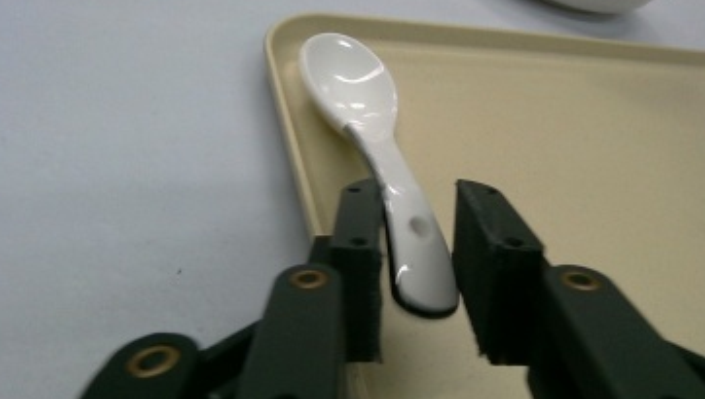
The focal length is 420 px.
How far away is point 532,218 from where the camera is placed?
0.536 ft

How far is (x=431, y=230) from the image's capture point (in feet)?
0.34

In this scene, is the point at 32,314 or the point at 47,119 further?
the point at 47,119

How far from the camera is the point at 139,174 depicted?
14.0 centimetres

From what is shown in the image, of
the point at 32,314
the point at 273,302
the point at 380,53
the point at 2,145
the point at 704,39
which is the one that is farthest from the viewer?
the point at 704,39

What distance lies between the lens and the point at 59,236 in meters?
0.12

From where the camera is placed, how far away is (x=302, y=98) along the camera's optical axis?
0.18 m

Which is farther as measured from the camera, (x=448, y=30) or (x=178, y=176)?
(x=448, y=30)

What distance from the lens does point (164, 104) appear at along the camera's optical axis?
16.2 cm

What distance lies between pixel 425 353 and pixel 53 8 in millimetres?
200

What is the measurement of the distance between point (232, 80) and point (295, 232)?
0.258ft

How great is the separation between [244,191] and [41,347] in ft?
0.22

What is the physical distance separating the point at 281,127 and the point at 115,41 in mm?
84

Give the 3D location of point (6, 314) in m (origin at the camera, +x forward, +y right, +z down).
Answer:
(0.106, -0.084, 0.028)

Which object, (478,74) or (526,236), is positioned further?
(478,74)

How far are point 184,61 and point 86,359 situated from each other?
0.12 meters

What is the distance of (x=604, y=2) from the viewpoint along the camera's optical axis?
0.29 metres

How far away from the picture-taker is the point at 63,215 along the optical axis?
0.413 feet

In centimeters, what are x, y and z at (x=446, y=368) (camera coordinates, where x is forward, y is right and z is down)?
(12.0, 2.7, 4.9)

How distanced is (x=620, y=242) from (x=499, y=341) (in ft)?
0.40

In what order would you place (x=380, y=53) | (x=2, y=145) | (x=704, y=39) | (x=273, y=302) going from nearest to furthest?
(x=273, y=302)
(x=2, y=145)
(x=380, y=53)
(x=704, y=39)

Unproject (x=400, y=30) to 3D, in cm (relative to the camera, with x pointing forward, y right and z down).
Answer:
(21.2, 2.4, -8.5)

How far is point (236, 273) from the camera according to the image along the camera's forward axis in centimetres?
12.5
